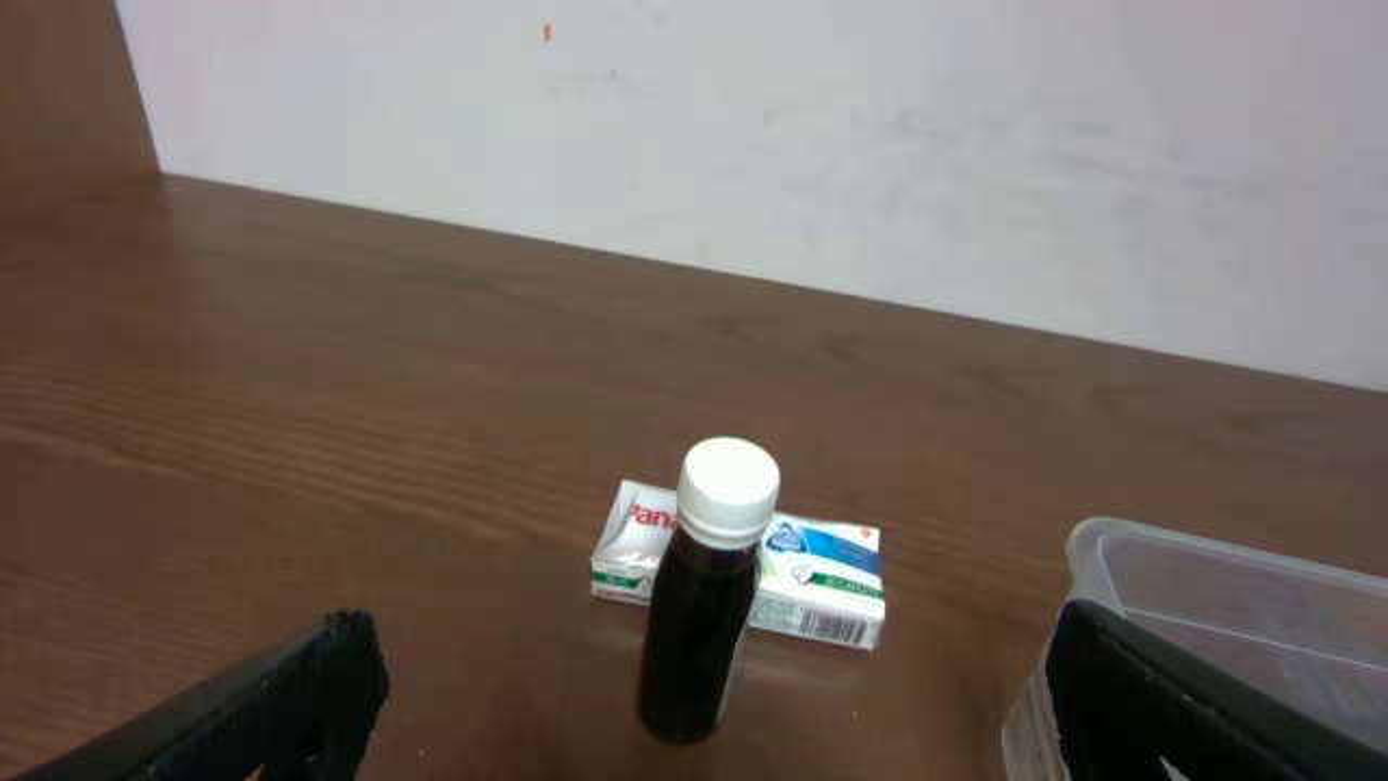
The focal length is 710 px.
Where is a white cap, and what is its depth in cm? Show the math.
Position in the image: (729, 478)
Edges: (713, 548), (741, 438)
Span in pixels = sqrt((741 - 713)^2 + (548 - 438)^2) = 114 px
Actual span: about 3.5 cm
Depth = focal length * actual span / span in pixels = 710 * 3.5 / 114 = 21.8 cm
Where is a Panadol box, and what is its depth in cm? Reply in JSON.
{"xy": [820, 599], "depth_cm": 28.1}
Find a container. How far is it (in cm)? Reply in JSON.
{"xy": [1280, 617], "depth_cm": 24.4}
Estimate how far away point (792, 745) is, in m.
0.259
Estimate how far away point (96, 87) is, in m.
0.576
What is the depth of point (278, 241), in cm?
55.8
